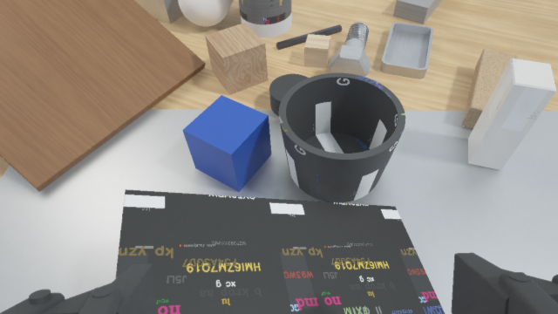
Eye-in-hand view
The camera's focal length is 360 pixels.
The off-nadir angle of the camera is 40°.
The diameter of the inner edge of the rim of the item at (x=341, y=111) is 0.070 m.
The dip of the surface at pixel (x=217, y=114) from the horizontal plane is 0°.
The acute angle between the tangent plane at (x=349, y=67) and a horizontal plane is 90°.
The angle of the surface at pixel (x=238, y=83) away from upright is 0°.
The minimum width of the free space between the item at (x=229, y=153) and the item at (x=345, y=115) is 0.010 m.
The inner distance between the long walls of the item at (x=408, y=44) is 0.036 m.
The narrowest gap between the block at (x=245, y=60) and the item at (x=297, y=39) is 0.032 m.
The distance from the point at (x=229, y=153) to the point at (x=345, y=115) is 0.099 m.
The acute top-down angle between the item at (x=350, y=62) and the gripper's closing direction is 72°.
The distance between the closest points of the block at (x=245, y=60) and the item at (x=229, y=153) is 0.051 m.
